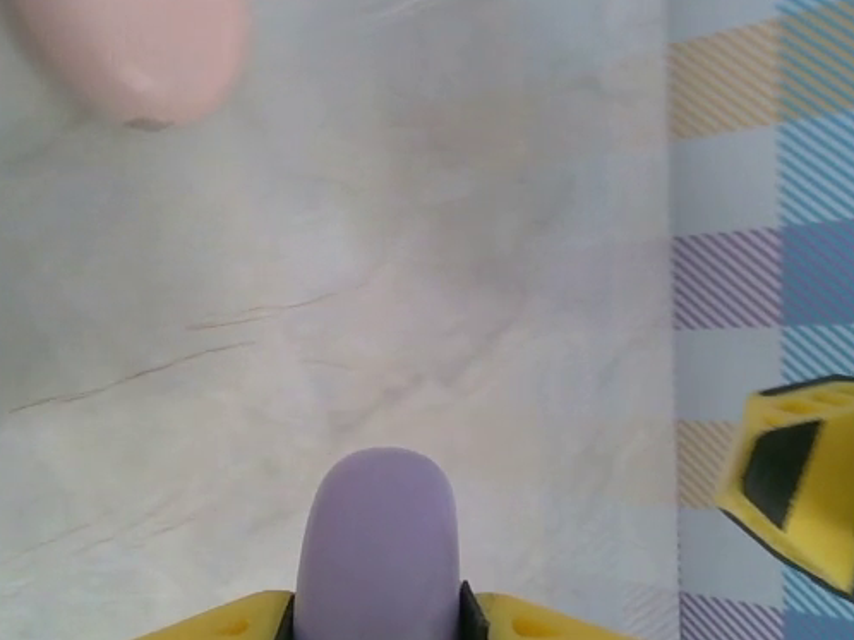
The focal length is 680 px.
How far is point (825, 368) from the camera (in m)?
0.58
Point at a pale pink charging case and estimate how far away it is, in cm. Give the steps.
Location: (148, 36)
Opposite edges: (36, 43), (246, 43)
Span in the image = 246 - 36 = 210 px
True span: about 4.3 cm
Depth = focal length * true span / span in the image = 680 * 4.3 / 210 = 13.9 cm
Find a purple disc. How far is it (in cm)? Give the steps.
Location: (376, 599)
Opposite edges: (295, 616), (458, 616)
Span in the image = 458 - 295 = 163 px
True span: about 1.9 cm
Depth = focal length * true span / span in the image = 680 * 1.9 / 163 = 7.9 cm
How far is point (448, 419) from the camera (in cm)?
26.1
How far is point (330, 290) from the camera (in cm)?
20.3
